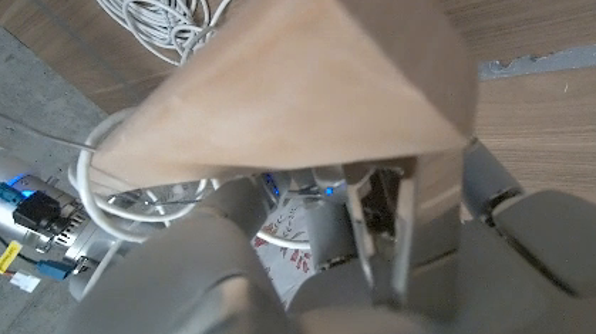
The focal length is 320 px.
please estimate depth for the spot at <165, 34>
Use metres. 0.451 m
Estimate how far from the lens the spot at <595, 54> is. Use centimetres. 21.3 cm
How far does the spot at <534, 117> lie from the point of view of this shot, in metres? 0.278 m
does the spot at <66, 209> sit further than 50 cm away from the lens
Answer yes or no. No
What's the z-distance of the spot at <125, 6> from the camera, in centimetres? 41.0 cm
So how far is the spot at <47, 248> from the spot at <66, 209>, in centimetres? 3.6 cm
